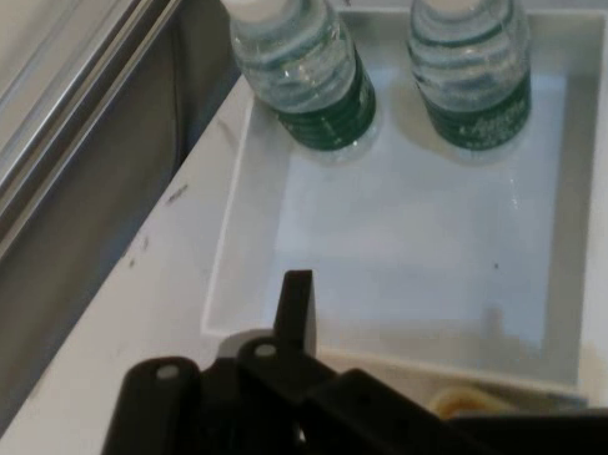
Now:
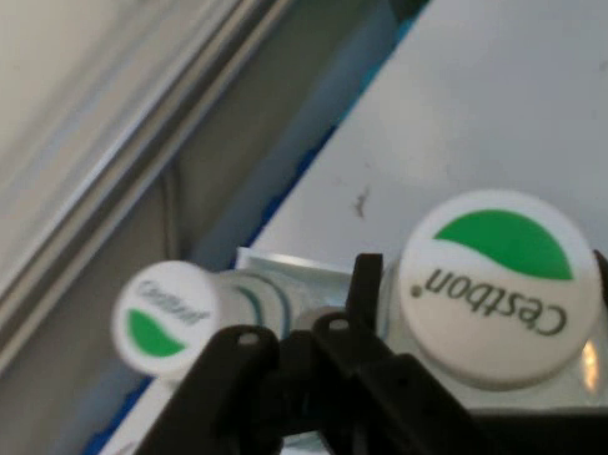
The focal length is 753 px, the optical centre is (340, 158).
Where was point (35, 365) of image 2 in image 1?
[79, 194]
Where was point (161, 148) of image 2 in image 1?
out of view
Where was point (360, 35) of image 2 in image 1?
out of view
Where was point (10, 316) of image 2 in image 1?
[72, 120]
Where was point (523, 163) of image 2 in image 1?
out of view
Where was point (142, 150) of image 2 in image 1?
out of view
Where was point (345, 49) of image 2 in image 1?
out of view
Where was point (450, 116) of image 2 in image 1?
out of view
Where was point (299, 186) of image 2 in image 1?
out of view
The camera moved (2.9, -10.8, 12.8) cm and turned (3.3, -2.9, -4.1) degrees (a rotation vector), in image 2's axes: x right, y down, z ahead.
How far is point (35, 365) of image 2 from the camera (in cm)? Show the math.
Match in image 1: (79, 194)
Lens distortion: small
With the camera's turn undone = (79, 194) rotated by (-3.3, 2.9, 4.1) degrees = (117, 219)
Parallax in y = 219 - 365 = -146 px
Pixels from centre = 219 - 158 = 61 px
Depth = (focal length · move down - pixels from centre · move ahead) / parallax = (753 · (-10.8) - 61 · 12.8) / (-146) = (-8132.4 - 780.8) / (-146) = -8913.2 / (-146) = 61.0 cm
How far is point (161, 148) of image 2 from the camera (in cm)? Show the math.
Match in image 1: out of view, so can't triangulate
Estimated depth ≈ 52.3 cm
